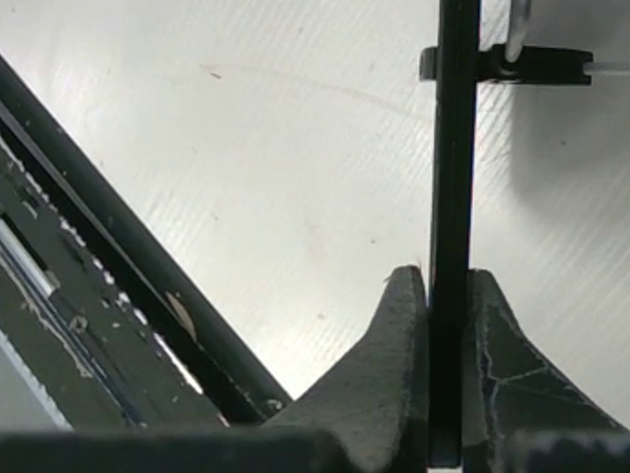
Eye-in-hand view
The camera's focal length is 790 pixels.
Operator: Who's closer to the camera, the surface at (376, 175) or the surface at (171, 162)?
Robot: the surface at (376, 175)
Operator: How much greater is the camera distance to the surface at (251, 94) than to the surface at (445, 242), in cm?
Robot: 29.7 centimetres
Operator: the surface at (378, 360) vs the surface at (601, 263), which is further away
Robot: the surface at (601, 263)
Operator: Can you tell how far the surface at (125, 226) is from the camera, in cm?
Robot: 50.0 centimetres
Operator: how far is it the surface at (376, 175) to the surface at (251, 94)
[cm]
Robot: 8.6 centimetres
